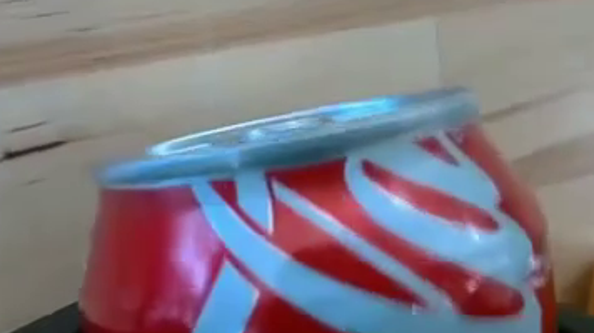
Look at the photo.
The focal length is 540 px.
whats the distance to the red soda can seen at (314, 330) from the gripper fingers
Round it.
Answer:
2 inches
